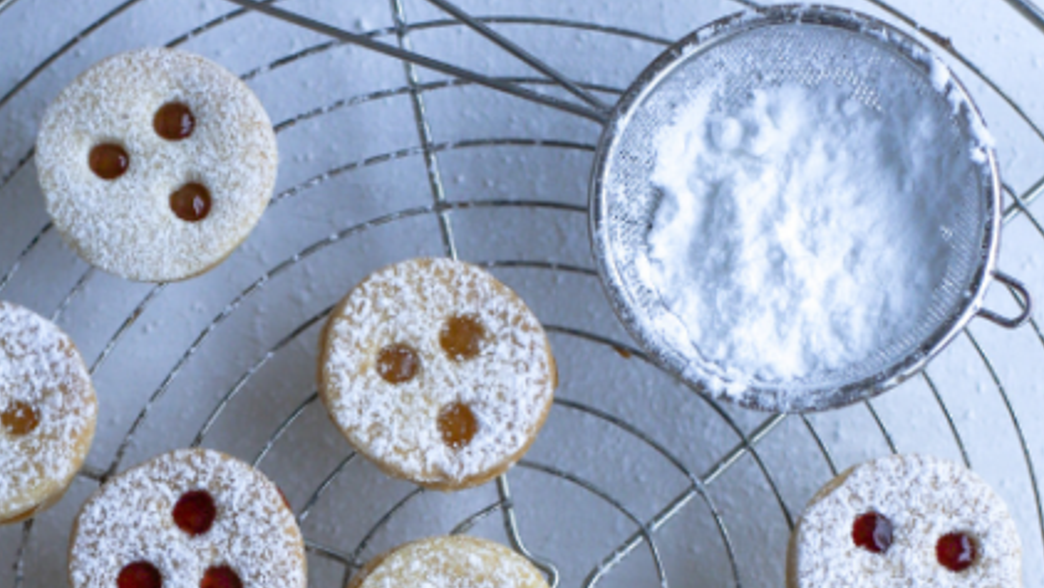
1. How wide is the sieve rim located at (936,88) where the fingers would close on it?
A: 7.5 cm
B: 15.7 cm
A: 7.5 cm
